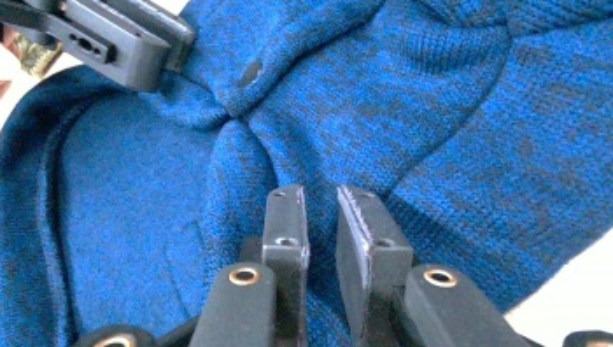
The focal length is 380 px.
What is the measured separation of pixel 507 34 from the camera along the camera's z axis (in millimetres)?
97

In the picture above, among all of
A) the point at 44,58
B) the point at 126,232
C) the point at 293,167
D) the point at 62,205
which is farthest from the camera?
the point at 44,58

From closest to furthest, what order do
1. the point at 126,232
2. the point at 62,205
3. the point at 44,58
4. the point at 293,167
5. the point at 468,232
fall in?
the point at 468,232, the point at 293,167, the point at 126,232, the point at 62,205, the point at 44,58

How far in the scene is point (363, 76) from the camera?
0.116 metres

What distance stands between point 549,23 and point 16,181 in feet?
0.768

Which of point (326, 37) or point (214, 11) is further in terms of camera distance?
point (214, 11)

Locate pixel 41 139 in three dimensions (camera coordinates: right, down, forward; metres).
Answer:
(-0.147, -0.019, 0.201)

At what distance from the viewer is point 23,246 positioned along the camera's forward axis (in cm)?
17.8

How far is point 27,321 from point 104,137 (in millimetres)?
98

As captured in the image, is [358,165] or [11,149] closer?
[358,165]

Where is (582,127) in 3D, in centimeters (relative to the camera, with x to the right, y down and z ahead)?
(5.8, -1.0, 8.5)

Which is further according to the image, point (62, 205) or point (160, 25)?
point (62, 205)

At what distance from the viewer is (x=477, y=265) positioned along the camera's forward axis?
85 millimetres

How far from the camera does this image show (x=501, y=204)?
8.6cm

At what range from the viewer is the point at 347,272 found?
0.279ft

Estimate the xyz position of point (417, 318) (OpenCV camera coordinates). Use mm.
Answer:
(18, 24, 63)

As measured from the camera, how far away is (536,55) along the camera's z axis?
3.61 inches

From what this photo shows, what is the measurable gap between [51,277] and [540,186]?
0.202 m

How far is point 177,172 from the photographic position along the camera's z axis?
161 mm

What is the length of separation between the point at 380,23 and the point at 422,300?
89mm

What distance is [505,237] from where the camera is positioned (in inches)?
3.31

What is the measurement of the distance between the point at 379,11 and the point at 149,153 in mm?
115
